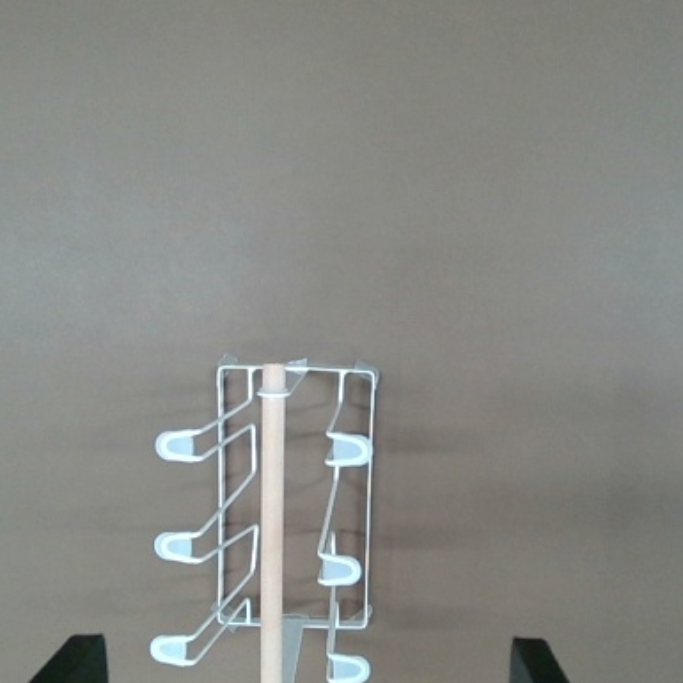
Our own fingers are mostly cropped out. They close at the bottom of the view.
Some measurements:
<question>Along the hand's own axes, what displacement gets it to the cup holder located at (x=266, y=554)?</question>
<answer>4.2 cm to the left, 4.3 cm down and 25.6 cm forward</answer>
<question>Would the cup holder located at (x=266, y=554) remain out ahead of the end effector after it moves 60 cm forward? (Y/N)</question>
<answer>N</answer>
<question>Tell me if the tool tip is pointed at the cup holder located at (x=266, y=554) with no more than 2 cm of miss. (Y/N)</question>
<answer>N</answer>
